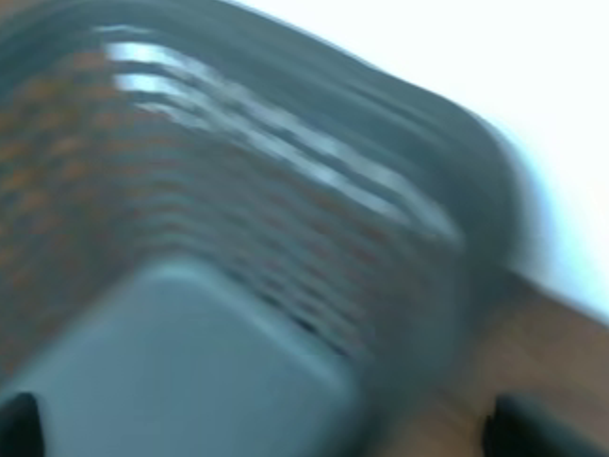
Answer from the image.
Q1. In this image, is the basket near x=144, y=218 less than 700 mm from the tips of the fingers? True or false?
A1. true

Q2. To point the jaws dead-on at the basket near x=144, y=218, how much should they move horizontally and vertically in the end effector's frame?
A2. left 91 mm / down 147 mm

